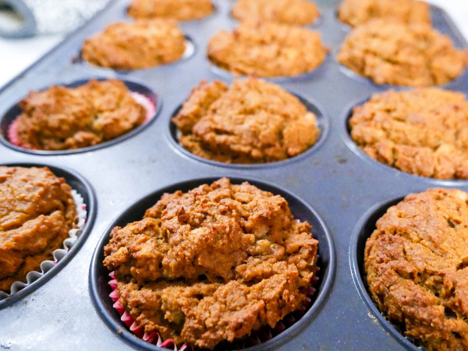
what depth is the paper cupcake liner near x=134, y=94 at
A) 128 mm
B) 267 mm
B) 267 mm
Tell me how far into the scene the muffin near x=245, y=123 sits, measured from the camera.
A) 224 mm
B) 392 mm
A) 224 mm
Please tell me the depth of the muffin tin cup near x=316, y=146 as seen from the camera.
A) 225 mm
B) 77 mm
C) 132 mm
A) 225 mm
